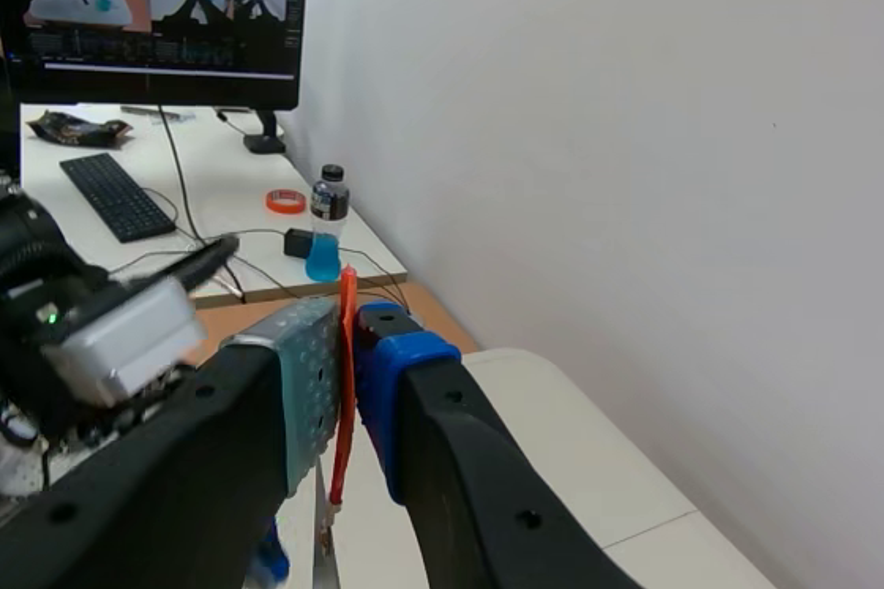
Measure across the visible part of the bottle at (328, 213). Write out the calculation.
Physical size ≈ 22.5 cm
Edge pixels: (324, 282), (332, 165)
Size in pixels = √((332 − 324)² + (282 − 165)²) = 117 px
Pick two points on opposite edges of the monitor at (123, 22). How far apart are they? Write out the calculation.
Physical size ≈ 59.2 cm
Edge pixels: (0, 22), (302, 22)
Size in pixels = 302 − 0 = 302 px
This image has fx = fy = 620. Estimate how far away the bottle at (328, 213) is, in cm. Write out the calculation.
Depth = focal length × physical size / size in pixels = 620 × 22.5 / 117 = 119.2 cm
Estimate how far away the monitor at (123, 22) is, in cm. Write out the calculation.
Depth = focal length × physical size / size in pixels = 620 × 59.2 / 302 = 121.5 cm
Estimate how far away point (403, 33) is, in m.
1.182
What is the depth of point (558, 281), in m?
0.916
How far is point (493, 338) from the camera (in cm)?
107.5
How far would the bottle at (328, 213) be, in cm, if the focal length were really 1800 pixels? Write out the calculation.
Depth = focal length × physical size / size in pixels = 1800 × 22.5 / 117 = 346.2 cm
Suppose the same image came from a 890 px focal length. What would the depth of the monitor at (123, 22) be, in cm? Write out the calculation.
Depth = focal length × physical size / size in pixels = 890 × 59.2 / 302 = 174.5 cm
